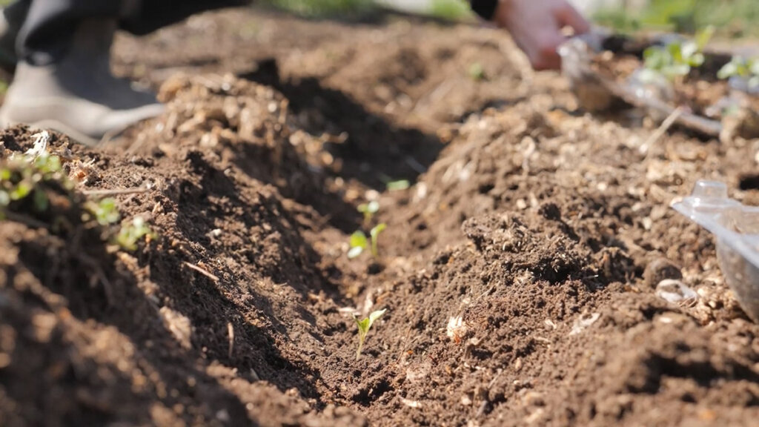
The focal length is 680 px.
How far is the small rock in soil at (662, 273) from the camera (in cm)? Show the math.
Edges: (643, 278), (679, 267)
Physical size ≈ 11.5 cm
Apparent size = √((679 - 643)² + (278 - 267)²) = 38 px
Distance = focal length · physical size / apparent size = 680 · 11.5 / 38 = 205.8 cm
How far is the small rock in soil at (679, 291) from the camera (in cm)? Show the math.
Edges: (660, 281), (695, 300)
Physical size ≈ 11.7 cm
Apparent size = √((695 - 660)² + (300 - 281)²) = 40 px
Distance = focal length · physical size / apparent size = 680 · 11.7 / 40 = 198.9 cm
